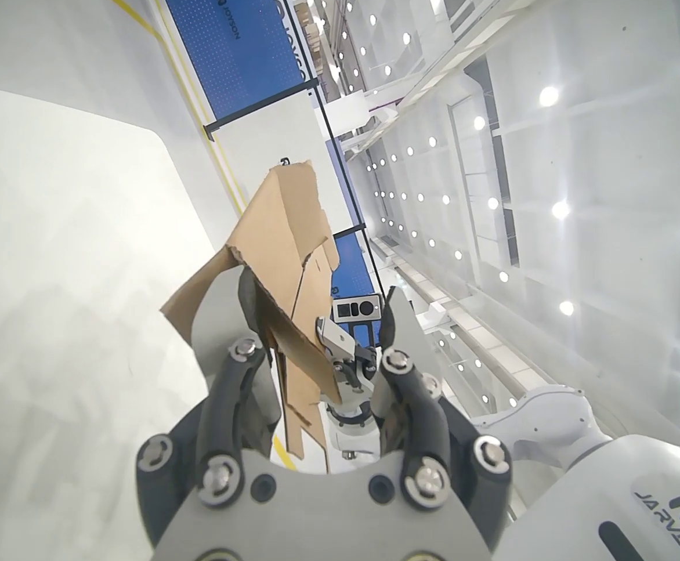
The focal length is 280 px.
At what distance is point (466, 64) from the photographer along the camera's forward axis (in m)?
4.33

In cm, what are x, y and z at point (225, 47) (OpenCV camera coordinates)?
(-105.3, -216.8, 250.1)

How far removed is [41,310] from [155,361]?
0.450 ft

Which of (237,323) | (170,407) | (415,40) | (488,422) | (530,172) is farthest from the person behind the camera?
(415,40)

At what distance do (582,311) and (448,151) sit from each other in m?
3.59

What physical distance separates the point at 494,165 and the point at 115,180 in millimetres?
5641

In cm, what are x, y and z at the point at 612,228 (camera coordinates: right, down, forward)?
(329.8, -63.5, 333.4)

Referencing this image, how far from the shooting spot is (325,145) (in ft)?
9.25

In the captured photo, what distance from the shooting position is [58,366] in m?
0.21

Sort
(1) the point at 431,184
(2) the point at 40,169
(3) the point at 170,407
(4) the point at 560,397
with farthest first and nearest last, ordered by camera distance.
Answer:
1. (1) the point at 431,184
2. (4) the point at 560,397
3. (3) the point at 170,407
4. (2) the point at 40,169

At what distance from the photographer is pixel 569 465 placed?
0.42 m

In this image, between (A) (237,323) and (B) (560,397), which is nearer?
(A) (237,323)

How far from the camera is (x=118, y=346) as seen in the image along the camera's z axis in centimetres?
27.4

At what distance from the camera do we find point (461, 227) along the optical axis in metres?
5.94

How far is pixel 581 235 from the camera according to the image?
374.7 centimetres

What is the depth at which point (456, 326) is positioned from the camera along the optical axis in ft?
19.77

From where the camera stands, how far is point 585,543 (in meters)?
0.28

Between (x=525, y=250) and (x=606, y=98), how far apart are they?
228.4 cm

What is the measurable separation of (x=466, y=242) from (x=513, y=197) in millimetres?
1399

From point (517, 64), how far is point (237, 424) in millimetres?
5367

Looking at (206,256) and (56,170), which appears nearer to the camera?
(56,170)

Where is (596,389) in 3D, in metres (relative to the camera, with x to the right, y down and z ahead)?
(3.883, 1.639, 4.071)

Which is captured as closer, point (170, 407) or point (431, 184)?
point (170, 407)
